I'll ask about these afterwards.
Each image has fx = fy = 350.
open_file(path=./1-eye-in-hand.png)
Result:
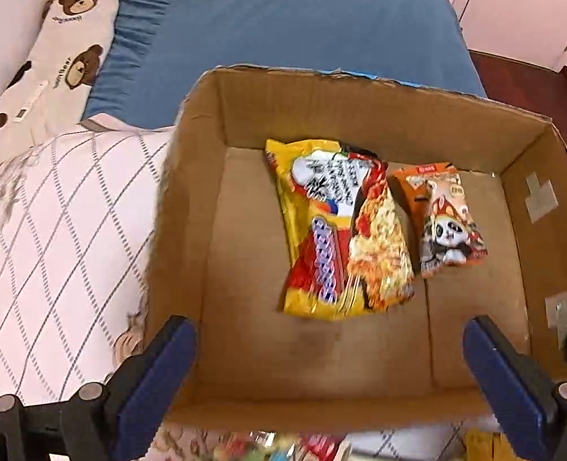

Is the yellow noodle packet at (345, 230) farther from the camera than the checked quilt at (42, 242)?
no
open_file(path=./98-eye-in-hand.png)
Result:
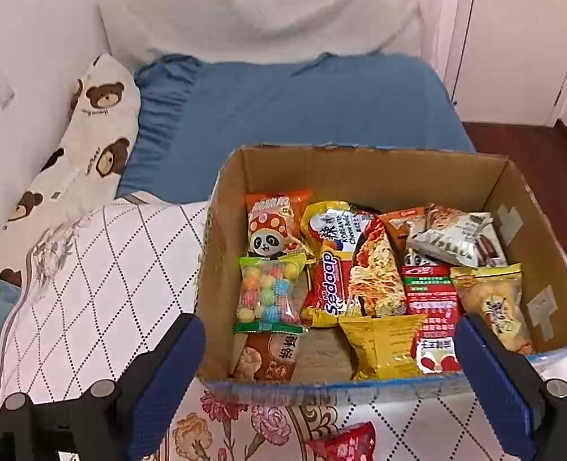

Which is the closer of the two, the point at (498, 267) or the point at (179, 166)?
point at (498, 267)
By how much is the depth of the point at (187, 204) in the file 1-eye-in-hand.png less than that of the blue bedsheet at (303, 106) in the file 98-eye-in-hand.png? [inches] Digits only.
37.3
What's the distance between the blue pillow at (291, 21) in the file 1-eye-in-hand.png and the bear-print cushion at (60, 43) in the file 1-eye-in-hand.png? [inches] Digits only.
30.2
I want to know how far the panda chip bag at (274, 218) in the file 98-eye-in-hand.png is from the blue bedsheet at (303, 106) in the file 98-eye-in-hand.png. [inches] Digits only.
36.6
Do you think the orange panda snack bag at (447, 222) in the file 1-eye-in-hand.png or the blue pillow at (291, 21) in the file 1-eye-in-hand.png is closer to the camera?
orange panda snack bag
